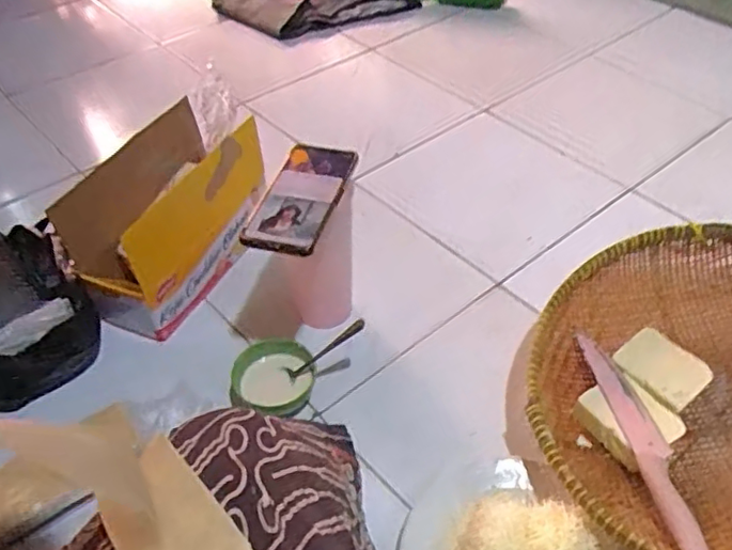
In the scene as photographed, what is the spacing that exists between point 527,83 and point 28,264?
88.6 cm

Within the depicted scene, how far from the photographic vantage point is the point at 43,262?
0.781 metres

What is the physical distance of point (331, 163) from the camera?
0.716 m

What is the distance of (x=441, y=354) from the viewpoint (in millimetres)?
787

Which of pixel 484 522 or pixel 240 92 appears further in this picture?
pixel 240 92

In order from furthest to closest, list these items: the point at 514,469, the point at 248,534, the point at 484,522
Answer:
the point at 514,469 > the point at 484,522 > the point at 248,534

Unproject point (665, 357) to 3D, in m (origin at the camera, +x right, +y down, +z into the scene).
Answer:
(0.336, 0.093, 0.706)

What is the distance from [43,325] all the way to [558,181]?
759 millimetres

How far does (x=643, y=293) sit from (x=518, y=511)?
0.353 m

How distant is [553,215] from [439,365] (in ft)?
1.104

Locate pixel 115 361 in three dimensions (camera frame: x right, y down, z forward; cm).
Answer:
(-29.8, 10.5, 78.1)

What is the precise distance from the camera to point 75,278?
794mm

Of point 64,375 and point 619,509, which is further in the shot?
point 64,375

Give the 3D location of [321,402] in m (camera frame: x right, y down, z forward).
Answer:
(-0.052, 0.149, 0.744)

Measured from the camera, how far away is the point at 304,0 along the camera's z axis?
1407 millimetres

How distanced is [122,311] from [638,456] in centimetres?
61.0

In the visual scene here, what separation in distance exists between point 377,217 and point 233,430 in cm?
47.2

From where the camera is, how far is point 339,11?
141.3 centimetres

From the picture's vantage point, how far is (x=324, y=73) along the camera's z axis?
4.315 feet

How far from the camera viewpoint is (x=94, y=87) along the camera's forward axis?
57.71 inches

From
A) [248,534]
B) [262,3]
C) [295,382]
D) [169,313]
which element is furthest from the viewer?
[262,3]

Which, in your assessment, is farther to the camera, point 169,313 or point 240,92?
point 240,92

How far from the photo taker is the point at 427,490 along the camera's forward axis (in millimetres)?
653
